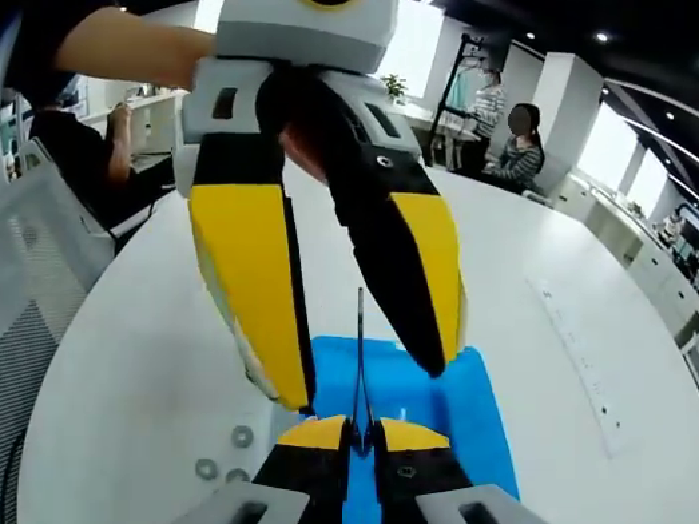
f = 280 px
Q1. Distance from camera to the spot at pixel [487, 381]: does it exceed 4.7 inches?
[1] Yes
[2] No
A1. [1] Yes

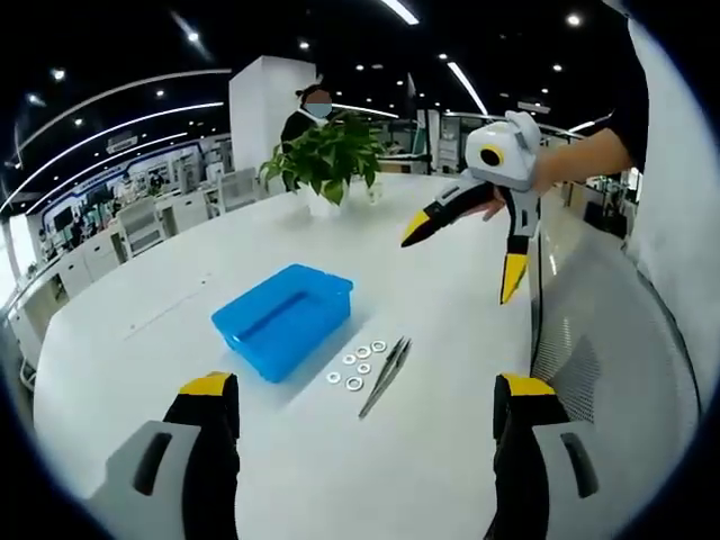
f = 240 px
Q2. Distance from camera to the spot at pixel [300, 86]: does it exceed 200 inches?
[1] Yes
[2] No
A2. [2] No

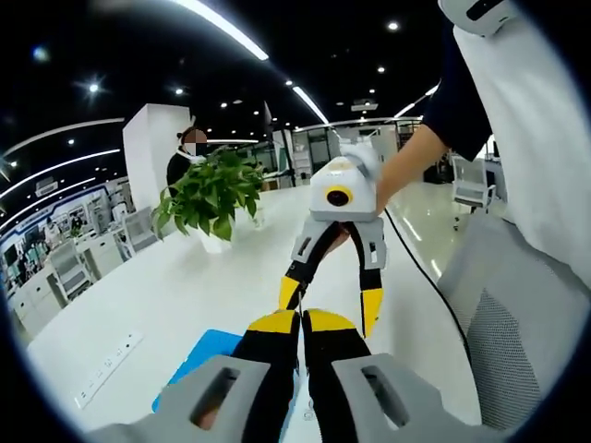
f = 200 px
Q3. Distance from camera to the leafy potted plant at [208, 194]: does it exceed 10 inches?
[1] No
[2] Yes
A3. [2] Yes

